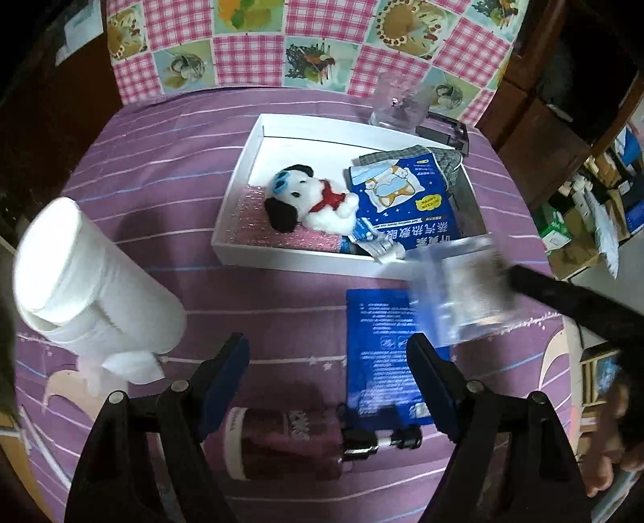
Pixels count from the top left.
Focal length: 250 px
Operator: For a vector drawn from the plush toy to the blue packet seen at (403,195) in image coordinates, does its horizontal component point left or right?
(A) left (B) right
Robot: B
Operator: Listing the glittery pink sponge and the blue packet seen at (403,195) by position from left to right, someone accidentally reversed the order. Which ended up last, the blue packet seen at (403,195) or the glittery pink sponge?
(A) the blue packet (B) the glittery pink sponge
Robot: B
